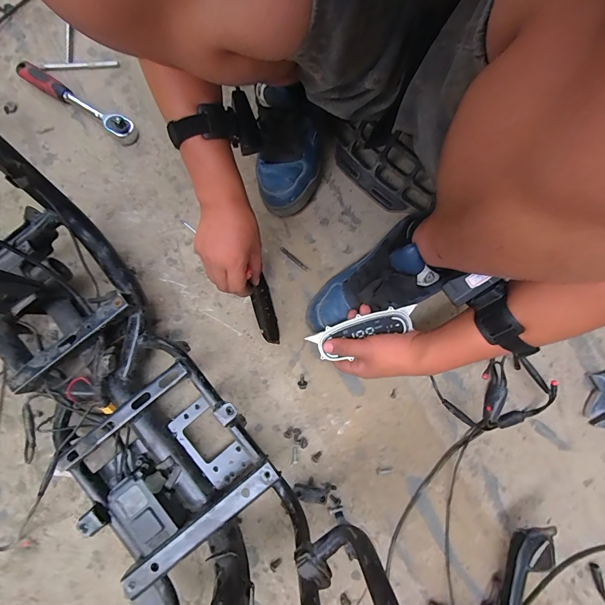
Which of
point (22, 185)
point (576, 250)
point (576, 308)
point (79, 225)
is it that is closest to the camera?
point (576, 250)

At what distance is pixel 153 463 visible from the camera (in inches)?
18.18

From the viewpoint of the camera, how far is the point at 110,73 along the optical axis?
2.013 feet

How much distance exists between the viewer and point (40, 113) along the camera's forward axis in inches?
23.97

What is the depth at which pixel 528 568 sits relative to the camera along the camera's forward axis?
43.5 cm

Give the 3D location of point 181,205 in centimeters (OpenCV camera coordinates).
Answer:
(-20.6, -16.6, 56.9)

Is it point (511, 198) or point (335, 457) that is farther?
point (335, 457)

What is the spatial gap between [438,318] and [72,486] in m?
0.612

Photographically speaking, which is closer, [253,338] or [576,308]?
[576,308]

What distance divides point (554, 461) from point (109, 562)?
0.660 metres

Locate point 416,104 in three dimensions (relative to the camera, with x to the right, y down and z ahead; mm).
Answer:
(116, -202, 340)

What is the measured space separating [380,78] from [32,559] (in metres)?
0.750

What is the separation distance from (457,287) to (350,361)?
17.3 centimetres

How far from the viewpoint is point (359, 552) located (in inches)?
11.95

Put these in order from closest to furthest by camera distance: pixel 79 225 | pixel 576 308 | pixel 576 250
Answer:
pixel 576 250, pixel 576 308, pixel 79 225

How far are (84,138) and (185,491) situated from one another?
0.610m

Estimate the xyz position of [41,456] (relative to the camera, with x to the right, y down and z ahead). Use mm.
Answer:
(-391, 231, 500)

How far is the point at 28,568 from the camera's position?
0.470 metres

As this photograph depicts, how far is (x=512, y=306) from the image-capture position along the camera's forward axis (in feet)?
1.088

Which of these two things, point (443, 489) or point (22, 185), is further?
point (443, 489)

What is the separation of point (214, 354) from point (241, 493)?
0.200 meters

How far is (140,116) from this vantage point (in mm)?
606

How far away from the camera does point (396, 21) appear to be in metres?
0.279
